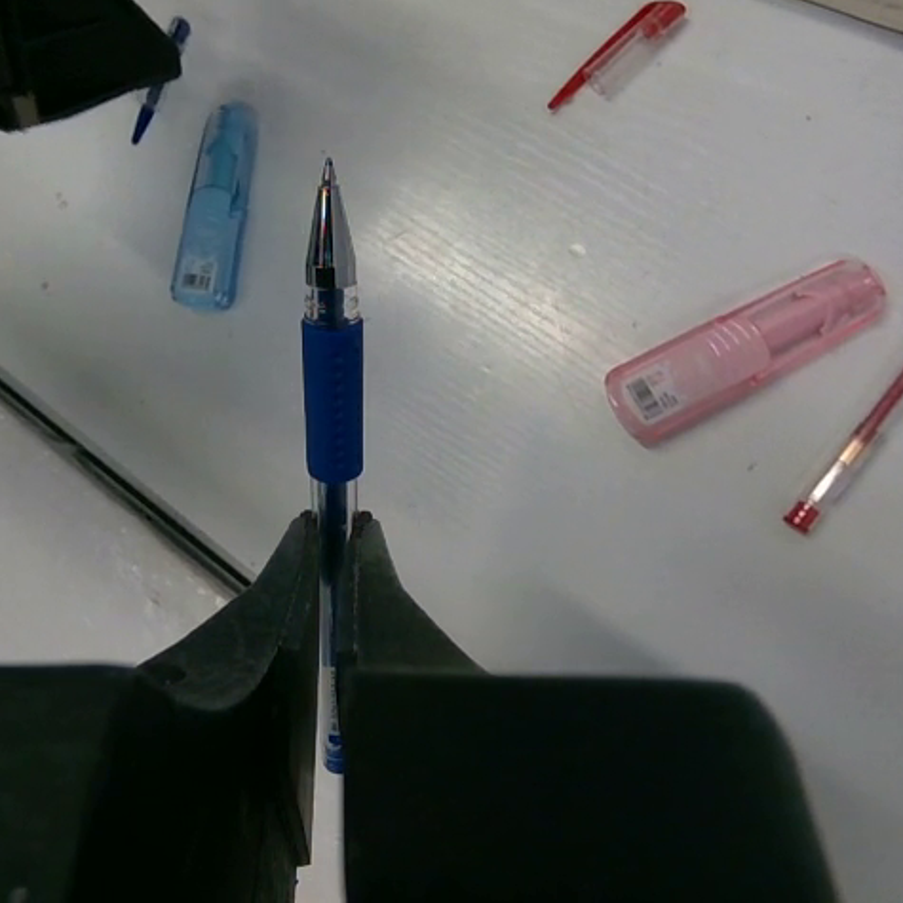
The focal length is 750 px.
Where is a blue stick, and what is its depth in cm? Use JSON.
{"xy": [213, 229], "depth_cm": 29.9}
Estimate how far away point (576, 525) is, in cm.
25.6
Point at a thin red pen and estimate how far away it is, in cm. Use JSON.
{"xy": [873, 424], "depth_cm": 22.4}
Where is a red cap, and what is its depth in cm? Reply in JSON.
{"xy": [613, 54], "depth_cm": 25.6}
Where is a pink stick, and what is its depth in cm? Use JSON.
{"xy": [746, 348], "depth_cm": 23.0}
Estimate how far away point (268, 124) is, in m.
0.306
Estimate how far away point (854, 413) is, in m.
0.227
